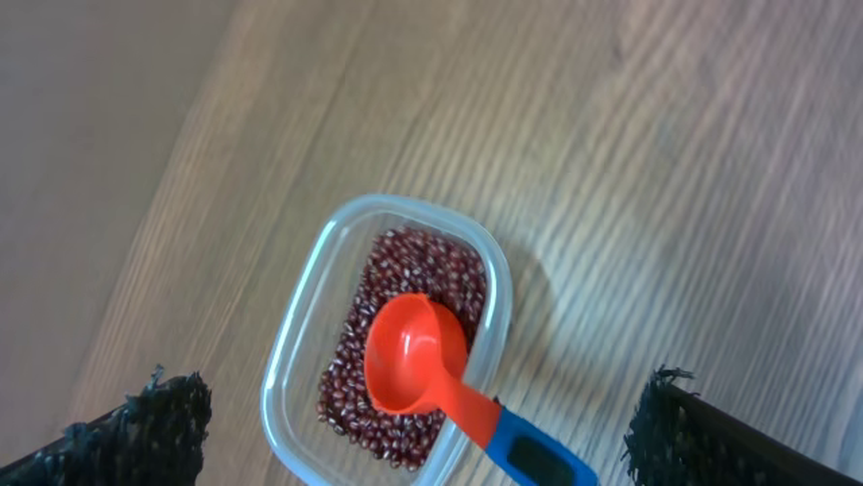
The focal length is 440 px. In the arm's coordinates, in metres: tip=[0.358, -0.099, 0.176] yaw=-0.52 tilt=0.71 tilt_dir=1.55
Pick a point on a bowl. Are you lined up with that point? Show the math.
Bowl: at (328, 461)
Going straight down, the gripper lands at: (545, 351)
Error right in the picture: about -0.110 m
Error up in the picture: about -0.059 m
Picture right, in the arm's axes = (cos(yaw), sin(yaw)) = (cos(-0.52), sin(-0.52)) = (0.868, -0.497)
Picture up, in the arm's axes = (-sin(yaw), cos(yaw)) = (0.497, 0.868)
Move = error right * picture right + error up * picture up = -0.110 * (0.868, -0.497) + (-0.059) * (0.497, 0.868) = (-0.125, 0.003) m
Target = tip + move = (0.358, -0.099) + (-0.125, 0.003) = (0.233, -0.096) m
Length of the move = sqrt((-0.125)^2 + 0.003^2) = 0.125 m
Lined up (within 0.02 m)? 0.125 >= 0.02, so no
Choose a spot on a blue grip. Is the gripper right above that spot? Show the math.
Blue grip: at (529, 454)
Going straight down, the gripper lands at: (545, 351)
Error right in the picture: about 0.006 m (measured in the arm's xy plane; from this camera angle, the point appears left of the landing spot)
Error up in the picture: about -0.032 m
Picture right, in the arm's axes = (cos(yaw), sin(yaw)) = (cos(-0.52), sin(-0.52)) = (0.868, -0.497)
Picture up, in the arm's axes = (-sin(yaw), cos(yaw)) = (0.497, 0.868)
Move = error right * picture right + error up * picture up = 0.006 * (0.868, -0.497) + (-0.032) * (0.497, 0.868) = (-0.011, -0.031) m
Target = tip + move = (0.358, -0.099) + (-0.011, -0.031) = (0.347, -0.130) m
Length of the move = sqrt((-0.011)^2 + (-0.031)^2) = 0.033 m
Lined up (within 0.02 m)? 0.033 >= 0.02, so no
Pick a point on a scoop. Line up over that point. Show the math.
Scoop: at (414, 363)
Going straight down, the gripper lands at: (545, 351)
Error right in the picture: about -0.071 m
Error up in the picture: about -0.007 m
Picture right, in the arm's axes = (cos(yaw), sin(yaw)) = (cos(-0.52), sin(-0.52)) = (0.868, -0.497)
Picture up, in the arm's axes = (-sin(yaw), cos(yaw)) = (0.497, 0.868)
Move = error right * picture right + error up * picture up = -0.071 * (0.868, -0.497) + (-0.007) * (0.497, 0.868) = (-0.065, 0.029) m
Target = tip + move = (0.358, -0.099) + (-0.065, 0.029) = (0.293, -0.070) m
Length of the move = sqrt((-0.065)^2 + 0.029^2) = 0.071 m
Lined up before the move (within 0.02 m)? 0.071 >= 0.02, so no
